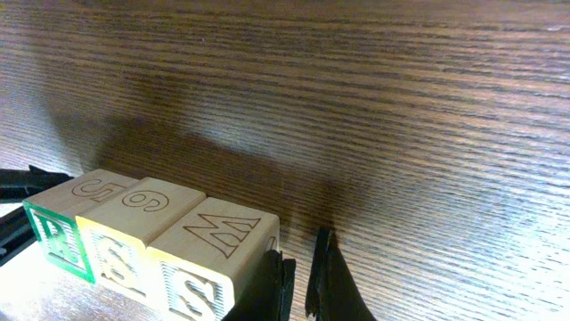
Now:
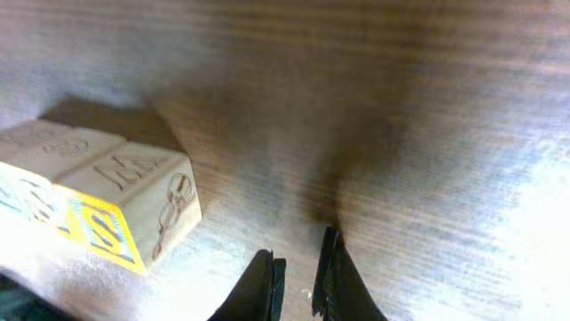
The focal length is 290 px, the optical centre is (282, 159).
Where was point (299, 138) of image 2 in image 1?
[402, 202]
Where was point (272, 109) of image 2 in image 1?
[375, 172]
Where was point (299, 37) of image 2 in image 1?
[420, 109]
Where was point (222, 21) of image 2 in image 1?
[336, 88]
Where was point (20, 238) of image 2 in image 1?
[32, 281]
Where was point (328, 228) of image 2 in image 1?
moved
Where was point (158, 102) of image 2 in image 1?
[244, 157]
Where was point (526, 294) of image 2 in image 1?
out of view
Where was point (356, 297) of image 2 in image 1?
on the gripper
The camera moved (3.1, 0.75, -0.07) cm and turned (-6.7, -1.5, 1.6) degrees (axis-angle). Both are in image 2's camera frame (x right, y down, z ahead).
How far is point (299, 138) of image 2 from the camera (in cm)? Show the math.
In image 1: (402, 202)
Lens distortion: small
With the camera's turn undone = (402, 202) rotated by (6.7, 1.5, -1.6) degrees = (410, 165)
Parallax in x = 410 - 299 = 111 px
Pixels from centre = 410 - 282 = 128 px
Depth = (focal length * move right - pixels from centre * move ahead) / parallax = (290 * 3.1 - 128 * (-0.07)) / 111 = (899 - (-8.96)) / 111 = 907.96 / 111 = 8.2 cm
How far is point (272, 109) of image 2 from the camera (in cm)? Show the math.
In image 1: (375, 172)
Lens distortion: small
With the camera's turn undone = (375, 172) rotated by (6.7, 1.5, -1.6) degrees = (384, 135)
Parallax in x = 384 - 272 = 112 px
Pixels from centre = 384 - 282 = 102 px
Depth = (focal length * move right - pixels from centre * move ahead) / parallax = (290 * 3.1 - 102 * (-0.07)) / 112 = (899 - (-7.14)) / 112 = 906.14 / 112 = 8.1 cm
